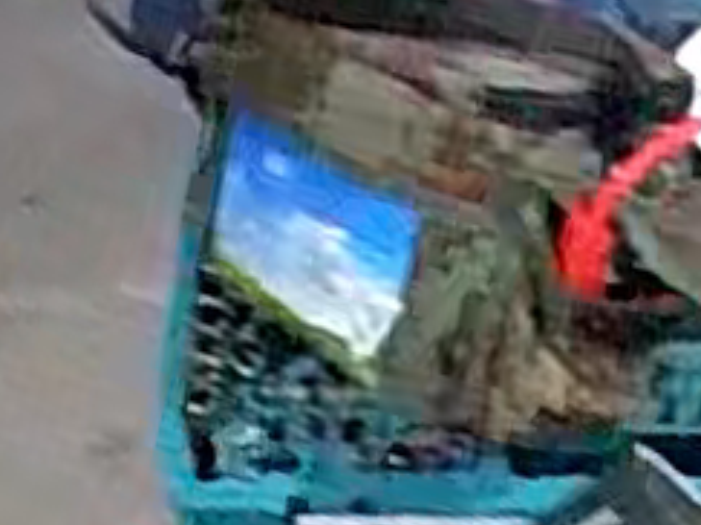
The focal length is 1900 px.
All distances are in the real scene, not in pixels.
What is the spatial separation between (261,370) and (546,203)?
21.4 centimetres

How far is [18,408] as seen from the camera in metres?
2.054

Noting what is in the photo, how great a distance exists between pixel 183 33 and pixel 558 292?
0.271 m

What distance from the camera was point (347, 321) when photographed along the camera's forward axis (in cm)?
88.4

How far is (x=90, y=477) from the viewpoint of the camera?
1.970m

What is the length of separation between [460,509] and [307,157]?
0.181 m

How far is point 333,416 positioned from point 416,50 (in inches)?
7.85

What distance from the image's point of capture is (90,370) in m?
2.067

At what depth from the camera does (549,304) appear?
848 millimetres

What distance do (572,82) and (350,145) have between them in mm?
115

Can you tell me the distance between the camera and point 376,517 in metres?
0.891

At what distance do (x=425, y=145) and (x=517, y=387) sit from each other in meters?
0.117

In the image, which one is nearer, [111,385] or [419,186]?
[419,186]

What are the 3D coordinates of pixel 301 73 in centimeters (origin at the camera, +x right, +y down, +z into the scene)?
(-2.4, -9.1, 91.3)

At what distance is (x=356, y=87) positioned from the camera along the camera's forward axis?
2.888ft

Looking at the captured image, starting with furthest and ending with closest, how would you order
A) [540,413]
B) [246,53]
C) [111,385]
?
1. [111,385]
2. [246,53]
3. [540,413]

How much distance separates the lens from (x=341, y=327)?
2.908 ft

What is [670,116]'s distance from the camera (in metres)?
0.812

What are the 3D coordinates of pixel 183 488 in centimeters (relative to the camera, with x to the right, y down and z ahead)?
(-8.2, 11.1, 93.3)

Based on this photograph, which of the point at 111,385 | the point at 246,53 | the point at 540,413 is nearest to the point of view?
the point at 540,413

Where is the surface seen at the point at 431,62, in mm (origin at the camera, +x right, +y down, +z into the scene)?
(36, -89, 845)

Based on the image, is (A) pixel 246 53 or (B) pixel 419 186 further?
(A) pixel 246 53
